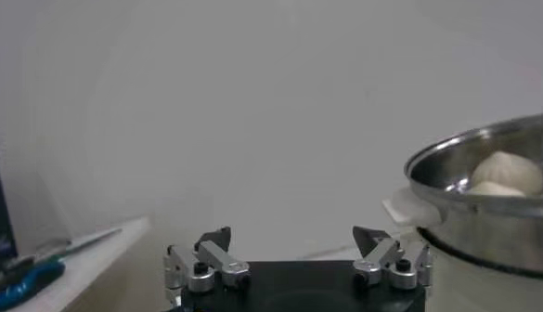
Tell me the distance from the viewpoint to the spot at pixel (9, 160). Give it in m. 0.739 m
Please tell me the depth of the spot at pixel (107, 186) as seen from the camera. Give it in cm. 72.4 cm
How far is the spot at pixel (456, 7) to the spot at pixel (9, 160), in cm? 105.4 cm
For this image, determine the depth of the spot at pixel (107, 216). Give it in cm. 73.6 cm
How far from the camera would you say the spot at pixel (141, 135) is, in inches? 27.5 in
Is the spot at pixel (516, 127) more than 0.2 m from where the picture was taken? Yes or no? Yes
